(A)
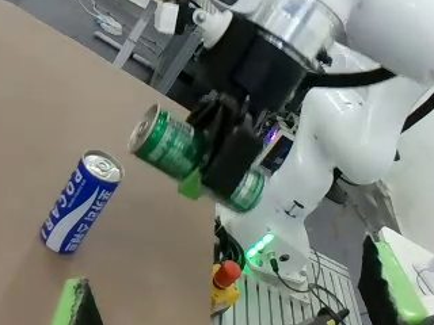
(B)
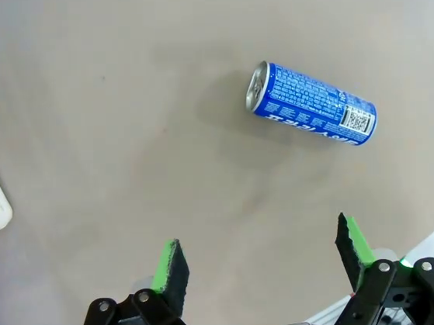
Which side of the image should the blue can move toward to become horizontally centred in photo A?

right

